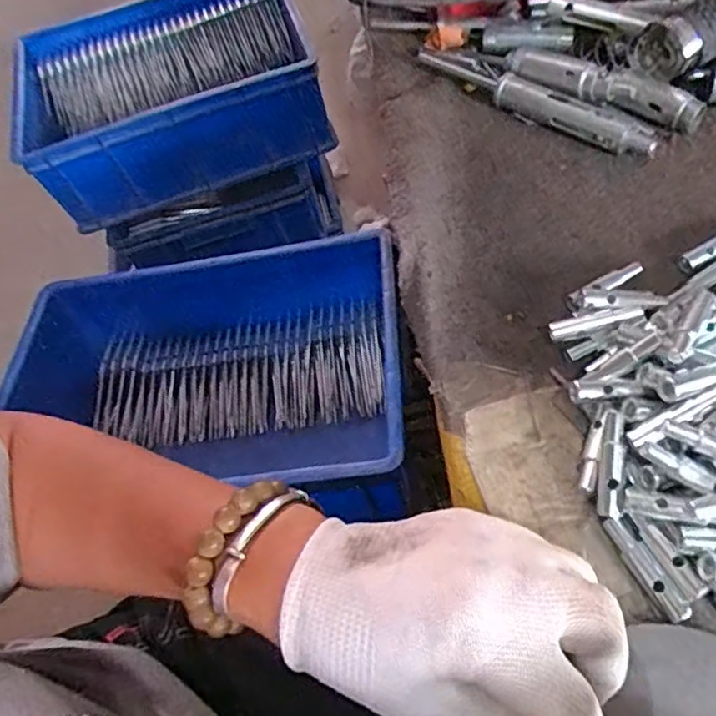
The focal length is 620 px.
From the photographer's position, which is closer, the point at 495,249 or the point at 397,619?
the point at 397,619

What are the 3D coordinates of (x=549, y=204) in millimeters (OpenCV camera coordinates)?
(129, -104, 409)

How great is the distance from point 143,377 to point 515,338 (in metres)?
0.524

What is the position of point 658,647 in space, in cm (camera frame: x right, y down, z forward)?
(12.8, 12.3, 26.1)

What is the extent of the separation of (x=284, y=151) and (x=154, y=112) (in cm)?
17.6

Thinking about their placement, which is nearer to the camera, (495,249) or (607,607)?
(607,607)

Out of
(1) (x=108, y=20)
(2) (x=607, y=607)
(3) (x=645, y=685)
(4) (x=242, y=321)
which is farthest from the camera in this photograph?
(1) (x=108, y=20)

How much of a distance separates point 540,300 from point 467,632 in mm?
214

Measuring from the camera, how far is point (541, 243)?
1.295ft

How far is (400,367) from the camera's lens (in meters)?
0.546

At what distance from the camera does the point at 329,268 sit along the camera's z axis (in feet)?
2.357

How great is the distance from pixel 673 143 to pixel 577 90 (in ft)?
0.255

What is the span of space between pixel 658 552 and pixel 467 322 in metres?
0.160

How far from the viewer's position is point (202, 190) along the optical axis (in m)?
0.895

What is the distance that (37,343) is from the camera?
2.415 ft

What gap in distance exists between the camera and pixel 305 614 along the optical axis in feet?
0.833

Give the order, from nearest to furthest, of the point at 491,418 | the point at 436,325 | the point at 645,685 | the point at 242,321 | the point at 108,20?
the point at 645,685
the point at 491,418
the point at 436,325
the point at 242,321
the point at 108,20

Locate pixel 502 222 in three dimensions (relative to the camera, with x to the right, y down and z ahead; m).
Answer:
(0.096, -0.090, 0.404)

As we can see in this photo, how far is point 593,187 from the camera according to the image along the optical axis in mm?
411

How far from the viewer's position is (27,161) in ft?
2.538

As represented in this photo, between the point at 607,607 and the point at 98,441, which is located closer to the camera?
the point at 607,607

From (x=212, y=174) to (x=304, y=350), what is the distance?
12.60 inches

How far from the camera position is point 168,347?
756 millimetres
